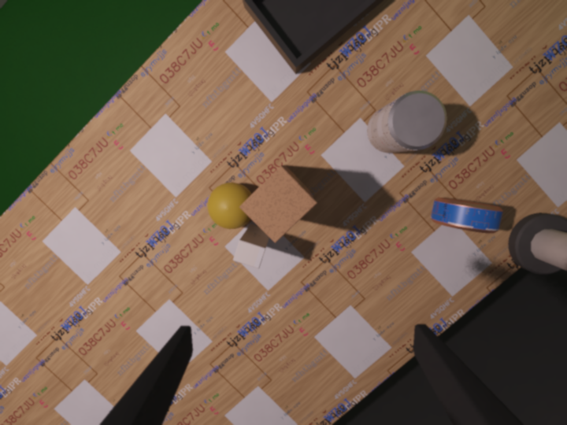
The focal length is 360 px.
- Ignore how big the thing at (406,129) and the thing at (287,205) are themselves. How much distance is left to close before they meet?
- About 11 centimeters.
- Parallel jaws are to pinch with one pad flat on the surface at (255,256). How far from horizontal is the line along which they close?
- About 90 degrees.
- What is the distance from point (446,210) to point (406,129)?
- About 14 centimeters.
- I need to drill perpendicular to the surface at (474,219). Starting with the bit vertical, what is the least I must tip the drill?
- About 11 degrees.
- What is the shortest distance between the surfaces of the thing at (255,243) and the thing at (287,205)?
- About 3 centimeters.
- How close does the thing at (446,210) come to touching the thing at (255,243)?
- About 23 centimeters.
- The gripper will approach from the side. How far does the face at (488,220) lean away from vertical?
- About 76 degrees.
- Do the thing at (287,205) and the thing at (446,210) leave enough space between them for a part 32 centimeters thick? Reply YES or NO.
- NO.
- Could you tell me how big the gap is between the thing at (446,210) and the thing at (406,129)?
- About 8 centimeters.
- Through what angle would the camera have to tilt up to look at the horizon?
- About 82 degrees.
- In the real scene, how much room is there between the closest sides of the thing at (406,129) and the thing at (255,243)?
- About 20 centimeters.
